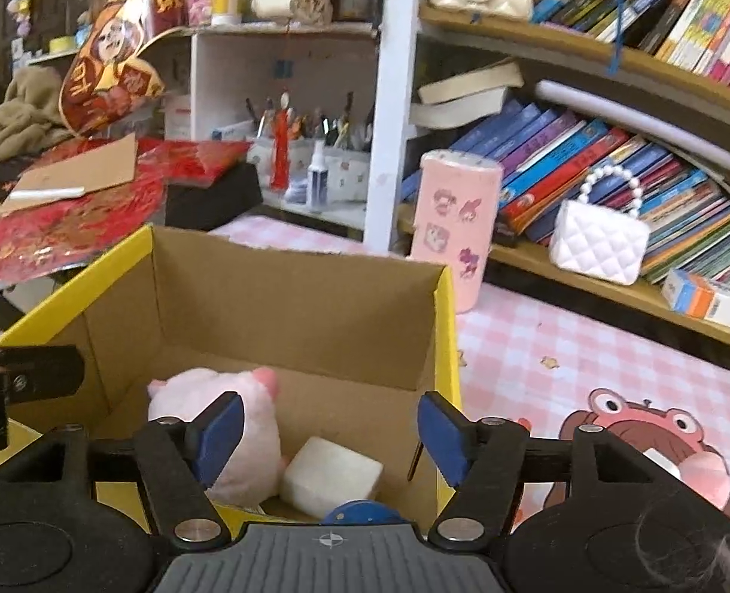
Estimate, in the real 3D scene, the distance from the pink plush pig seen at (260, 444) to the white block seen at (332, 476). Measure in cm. 5 cm.
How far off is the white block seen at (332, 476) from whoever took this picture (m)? 0.25 m.
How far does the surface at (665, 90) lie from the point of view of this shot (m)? 0.44 m.
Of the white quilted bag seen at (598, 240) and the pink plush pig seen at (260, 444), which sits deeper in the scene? The white quilted bag.
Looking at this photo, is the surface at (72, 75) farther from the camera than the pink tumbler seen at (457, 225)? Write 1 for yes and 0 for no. 1
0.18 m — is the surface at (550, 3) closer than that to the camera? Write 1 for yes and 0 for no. 0
